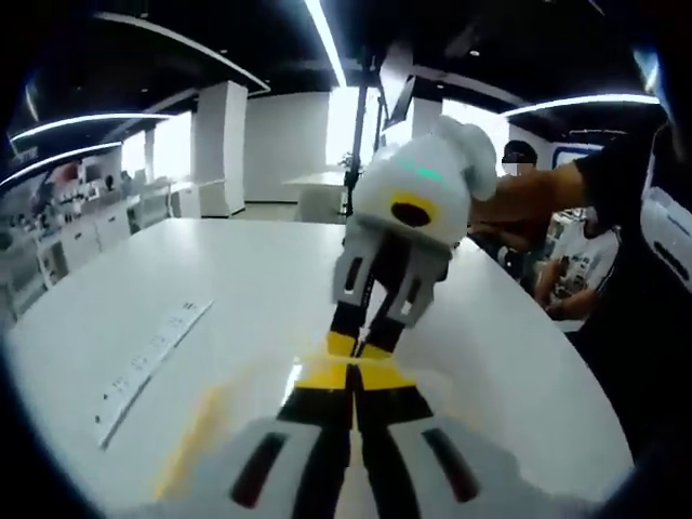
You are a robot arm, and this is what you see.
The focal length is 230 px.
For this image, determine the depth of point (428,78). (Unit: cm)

approx. 303.9 cm

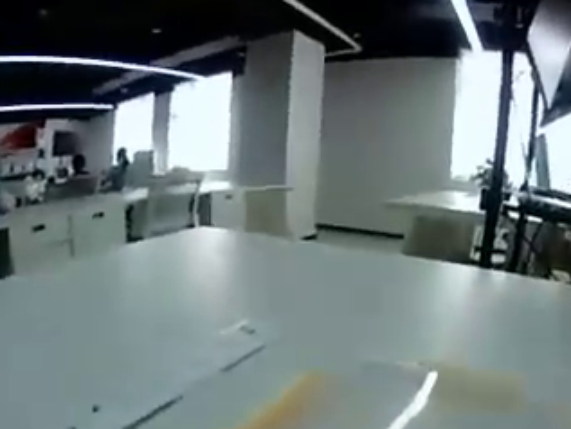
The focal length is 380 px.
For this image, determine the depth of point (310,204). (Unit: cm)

approx. 495.3 cm

